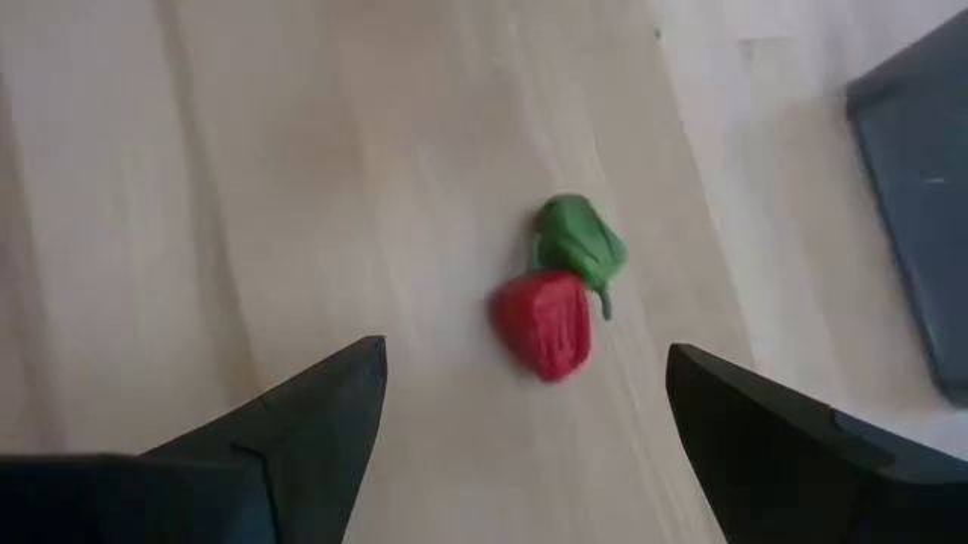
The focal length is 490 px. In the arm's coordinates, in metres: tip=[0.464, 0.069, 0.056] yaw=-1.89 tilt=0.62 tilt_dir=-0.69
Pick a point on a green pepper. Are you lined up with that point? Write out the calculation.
Green pepper: pixel (580, 248)
Spot straight below the gripper: (474, 363)
Gap right in the image ≈ 0.030 m
Gap up in the image ≈ 0.037 m
Image right, in the arm's axes = (cos(yaw), sin(yaw)) = (cos(-1.89), sin(-1.89)) = (-0.314, -0.949)
Image up, in the arm's axes = (-sin(yaw), cos(yaw)) = (0.949, -0.314)
Move = gap right · image right + gap up · image up = 0.030 · (-0.314, -0.949) + 0.037 · (0.949, -0.314) = (0.026, -0.040) m
Target = tip + move = (0.464, 0.069) + (0.026, -0.040) = (0.490, 0.029) m
Length of the move = √(0.026² + (-0.040)²) = 0.048 m
Lined up (within 0.02 m)? 0.048 ≥ 0.02, so no
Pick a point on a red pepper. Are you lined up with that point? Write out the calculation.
Red pepper: pixel (539, 304)
Spot straight below the gripper: (474, 363)
Gap right in the image ≈ 0.015 m
Gap up in the image ≈ 0.018 m
Image right, in the arm's axes = (cos(yaw), sin(yaw)) = (cos(-1.89), sin(-1.89)) = (-0.314, -0.949)
Image up, in the arm's axes = (-sin(yaw), cos(yaw)) = (0.949, -0.314)
Move = gap right · image right + gap up · image up = 0.015 · (-0.314, -0.949) + 0.018 · (0.949, -0.314) = (0.012, -0.020) m
Target = tip + move = (0.464, 0.069) + (0.012, -0.020) = (0.476, 0.049) m
Length of the move = √(0.012² + (-0.020)²) = 0.023 m
Lined up (within 0.02 m)? 0.023 ≥ 0.02, so no
